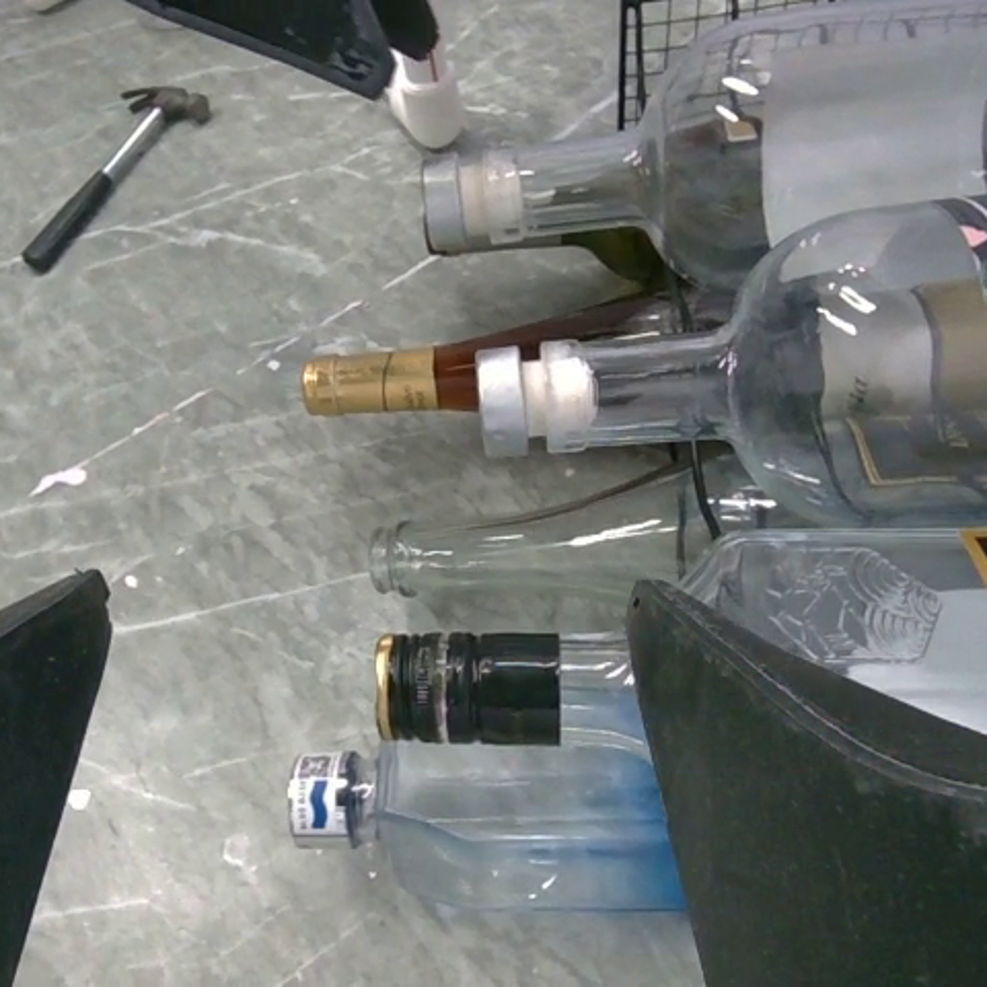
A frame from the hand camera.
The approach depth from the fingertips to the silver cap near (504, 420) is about 101 mm.
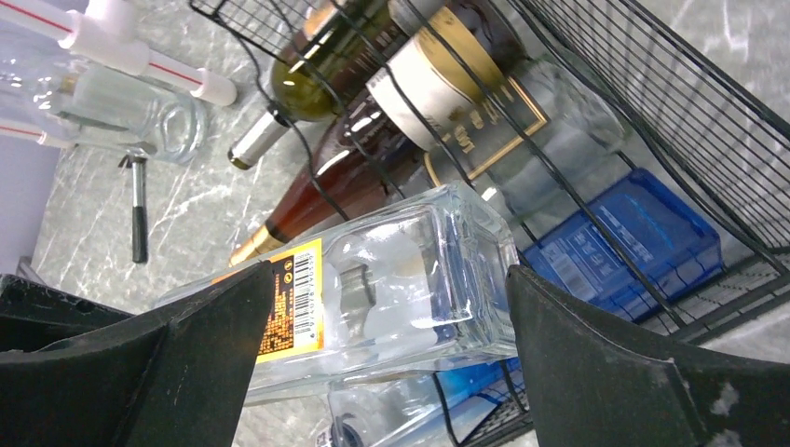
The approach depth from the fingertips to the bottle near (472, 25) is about 202 mm.
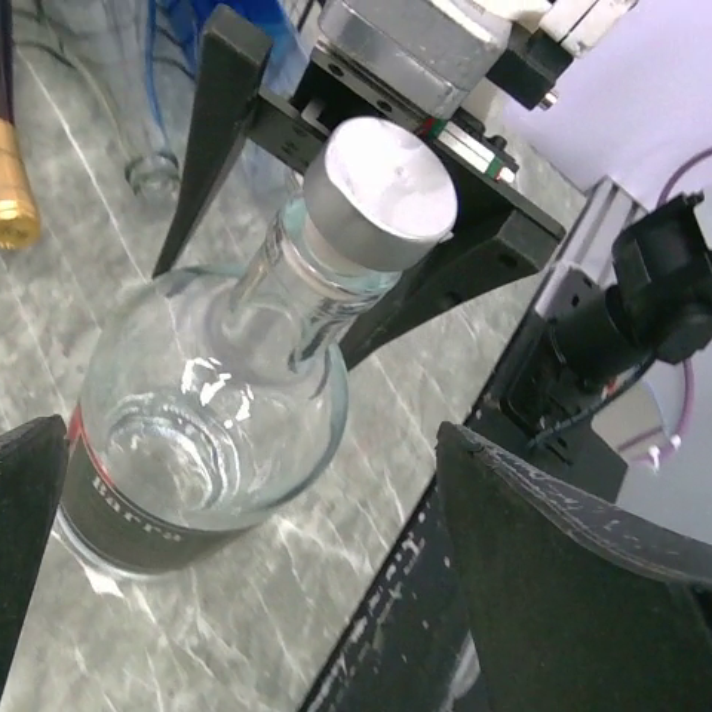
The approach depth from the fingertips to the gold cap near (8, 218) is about 161 mm.
